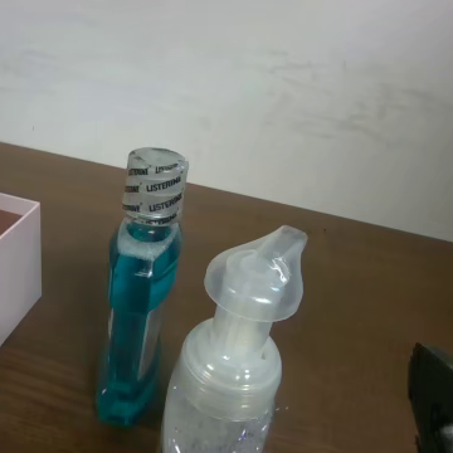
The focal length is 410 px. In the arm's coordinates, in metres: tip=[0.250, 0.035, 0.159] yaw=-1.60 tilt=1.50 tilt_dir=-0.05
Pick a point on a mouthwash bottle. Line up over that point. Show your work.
Mouthwash bottle: pixel (147, 239)
Where the gripper would land: below the picture
Offset right in the picture ≈ -0.012 m
Offset up in the picture ≈ 0.114 m
Picture right, in the arm's axes = (cos(yaw), sin(yaw)) = (cos(-1.60), sin(-1.60)) = (-0.029, -1.000)
Picture up, in the arm's axes = (-sin(yaw), cos(yaw)) = (1.000, -0.029)
Move = offset right * picture right + offset up * picture up = -0.012 * (-0.029, -1.000) + 0.114 * (1.000, -0.029) = (0.114, 0.009) m
Target = tip + move = (0.250, 0.035) + (0.114, 0.009) = (0.364, 0.044) m
Distance to move = sqrt(0.114^2 + 0.009^2) = 0.114 m
Lined up to begin with (within 0.02 m)? 0.114 >= 0.02, so no
